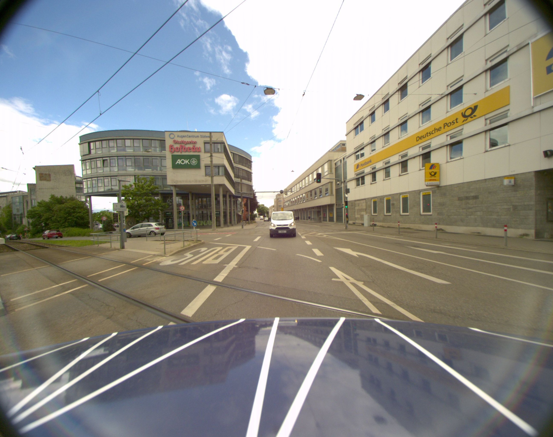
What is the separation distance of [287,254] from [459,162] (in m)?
13.8

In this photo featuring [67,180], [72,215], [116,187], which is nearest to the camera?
[116,187]

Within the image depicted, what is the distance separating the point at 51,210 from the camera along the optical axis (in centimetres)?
4267

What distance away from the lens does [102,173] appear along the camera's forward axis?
3526 centimetres

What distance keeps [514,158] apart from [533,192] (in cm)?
199

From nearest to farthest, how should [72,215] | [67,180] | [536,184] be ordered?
[536,184], [72,215], [67,180]

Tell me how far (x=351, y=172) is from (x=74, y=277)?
2862 cm

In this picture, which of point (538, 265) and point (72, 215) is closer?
point (538, 265)

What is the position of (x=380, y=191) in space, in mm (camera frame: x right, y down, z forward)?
(11365, -3264, 21413)

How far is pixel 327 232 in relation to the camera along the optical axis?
18879 millimetres

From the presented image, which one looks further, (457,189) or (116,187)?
(116,187)

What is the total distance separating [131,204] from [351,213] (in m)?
31.3

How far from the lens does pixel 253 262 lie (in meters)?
7.31

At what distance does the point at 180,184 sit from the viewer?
28465 millimetres

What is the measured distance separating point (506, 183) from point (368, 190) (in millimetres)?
13382

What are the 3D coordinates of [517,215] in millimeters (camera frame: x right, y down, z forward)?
(12779, -256, 10339)

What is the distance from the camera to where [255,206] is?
6015 cm

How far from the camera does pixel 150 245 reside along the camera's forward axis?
13465 millimetres

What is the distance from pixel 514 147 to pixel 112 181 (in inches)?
1953

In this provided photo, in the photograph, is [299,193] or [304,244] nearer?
[304,244]

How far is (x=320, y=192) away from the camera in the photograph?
137 ft

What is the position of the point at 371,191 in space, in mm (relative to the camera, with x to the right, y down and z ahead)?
(11155, -3437, 23092)

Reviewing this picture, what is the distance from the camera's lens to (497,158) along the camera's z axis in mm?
11092
